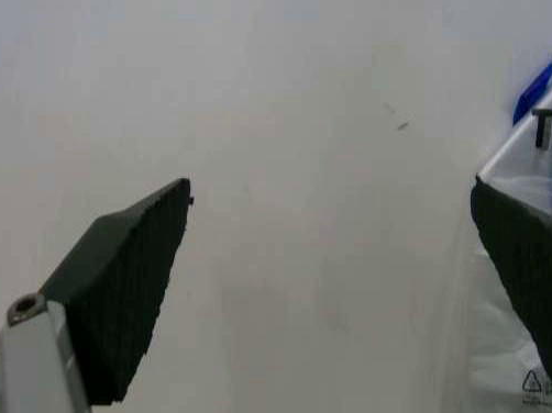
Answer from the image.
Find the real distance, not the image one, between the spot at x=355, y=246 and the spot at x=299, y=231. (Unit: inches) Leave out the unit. 2.5
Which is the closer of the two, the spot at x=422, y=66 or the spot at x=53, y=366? spot at x=53, y=366
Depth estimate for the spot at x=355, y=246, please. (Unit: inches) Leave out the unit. 15.0
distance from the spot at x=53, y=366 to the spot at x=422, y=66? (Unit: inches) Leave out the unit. 13.9
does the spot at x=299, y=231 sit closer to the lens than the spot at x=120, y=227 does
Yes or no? No
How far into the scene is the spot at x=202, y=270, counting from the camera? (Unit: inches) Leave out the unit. 15.2
